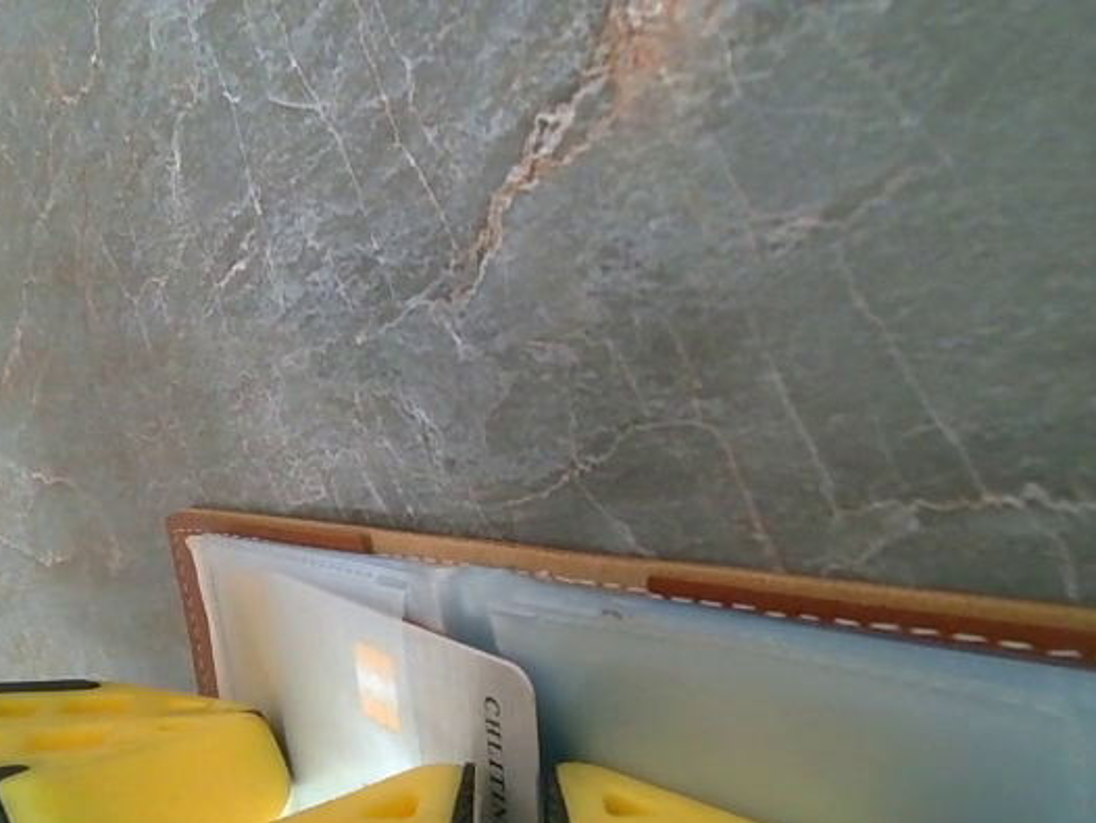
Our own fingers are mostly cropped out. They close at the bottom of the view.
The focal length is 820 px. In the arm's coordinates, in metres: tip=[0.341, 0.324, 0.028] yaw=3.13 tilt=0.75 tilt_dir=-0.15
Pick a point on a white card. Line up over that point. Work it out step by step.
White card: at (367, 678)
Where the gripper would land: (513, 799)
Offset right in the image: about -0.027 m
Offset up in the image: about 0.004 m
Image right, in the arm's axes = (cos(yaw), sin(yaw)) = (cos(3.13), sin(3.13)) = (-1.000, 0.012)
Image up, in the arm's axes = (-sin(yaw), cos(yaw)) = (-0.012, -1.000)
Move = offset right * image right + offset up * image up = -0.027 * (-1.000, 0.012) + 0.004 * (-0.012, -1.000) = (0.027, -0.004) m
Target = tip + move = (0.341, 0.324) + (0.027, -0.004) = (0.368, 0.320) m
Length of the move = sqrt(0.027^2 + (-0.004)^2) = 0.027 m
Already lined up (within 0.02 m)? 0.027 >= 0.02, so no
